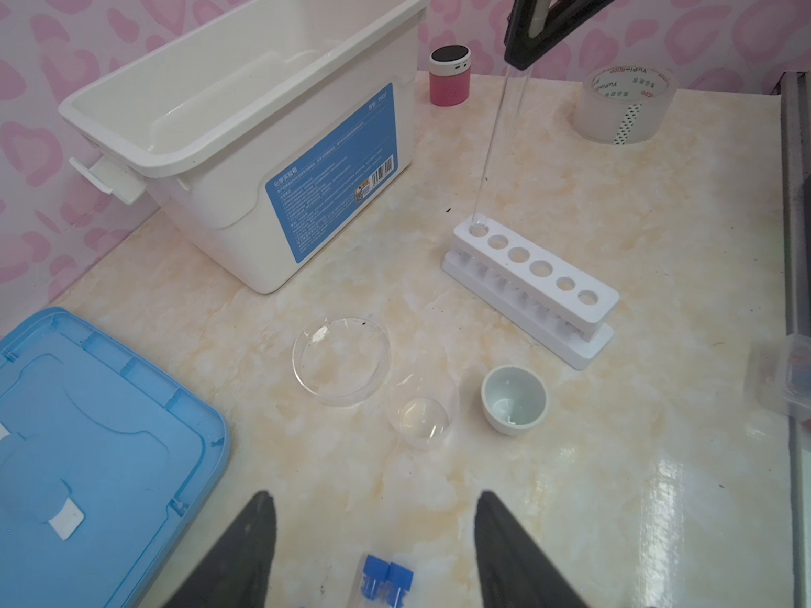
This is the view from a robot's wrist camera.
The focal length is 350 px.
To put the cap seen at (400, 575) where the white holed rack seen at (546, 294) is, should it go right or left in the photo? Right.
To drag the white holed rack seen at (546, 294) across to the cap seen at (400, 575), does it go up or down in the image? Down.
